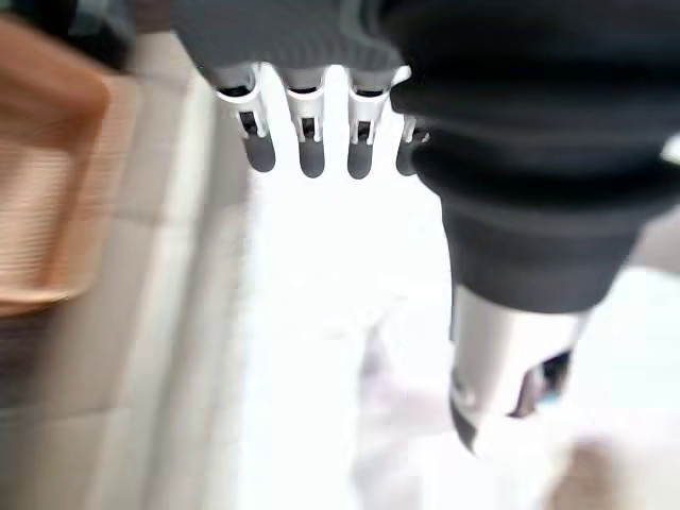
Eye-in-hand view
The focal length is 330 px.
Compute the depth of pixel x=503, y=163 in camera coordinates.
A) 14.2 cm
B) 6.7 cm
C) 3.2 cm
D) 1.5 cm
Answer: B)
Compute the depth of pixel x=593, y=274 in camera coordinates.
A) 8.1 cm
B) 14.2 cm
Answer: A)
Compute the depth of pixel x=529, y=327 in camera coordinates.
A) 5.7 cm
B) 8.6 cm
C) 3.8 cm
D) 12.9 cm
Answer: B)
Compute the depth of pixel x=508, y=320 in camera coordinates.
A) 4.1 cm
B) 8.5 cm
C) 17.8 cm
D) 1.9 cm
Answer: B)
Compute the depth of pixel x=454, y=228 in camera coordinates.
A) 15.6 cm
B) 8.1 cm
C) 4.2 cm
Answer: B)
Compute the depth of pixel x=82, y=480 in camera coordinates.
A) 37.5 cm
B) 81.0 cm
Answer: A)
